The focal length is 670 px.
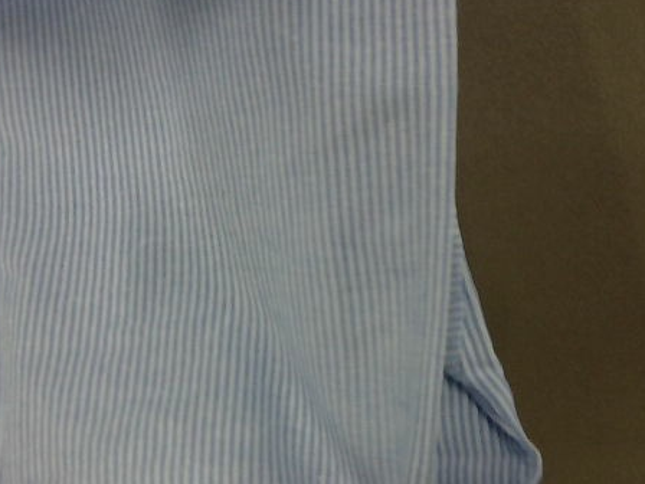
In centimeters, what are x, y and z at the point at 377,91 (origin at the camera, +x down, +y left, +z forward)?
(-3.9, -1.4, 17.1)

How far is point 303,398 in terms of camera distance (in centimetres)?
18.6

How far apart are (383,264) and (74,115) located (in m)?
0.105

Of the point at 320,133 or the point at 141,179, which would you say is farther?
the point at 141,179

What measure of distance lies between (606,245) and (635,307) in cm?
1.9

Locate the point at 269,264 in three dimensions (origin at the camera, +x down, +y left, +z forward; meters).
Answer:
(0.006, 0.015, 0.185)

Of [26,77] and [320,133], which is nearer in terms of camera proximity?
[320,133]

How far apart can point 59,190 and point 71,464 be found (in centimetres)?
8.3

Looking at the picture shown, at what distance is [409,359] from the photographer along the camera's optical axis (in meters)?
0.174

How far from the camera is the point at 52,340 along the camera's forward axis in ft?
0.676

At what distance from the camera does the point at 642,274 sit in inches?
6.92

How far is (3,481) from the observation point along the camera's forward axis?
214 mm

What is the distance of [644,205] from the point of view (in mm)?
174

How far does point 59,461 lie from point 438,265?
12.9 centimetres

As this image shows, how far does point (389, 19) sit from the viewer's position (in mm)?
171

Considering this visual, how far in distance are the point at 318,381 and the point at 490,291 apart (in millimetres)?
54

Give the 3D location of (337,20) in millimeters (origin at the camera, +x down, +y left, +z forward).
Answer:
(-57, -4, 172)

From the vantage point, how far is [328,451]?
0.595ft

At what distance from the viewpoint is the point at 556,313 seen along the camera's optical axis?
183 millimetres

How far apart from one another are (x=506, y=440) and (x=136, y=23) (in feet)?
0.516
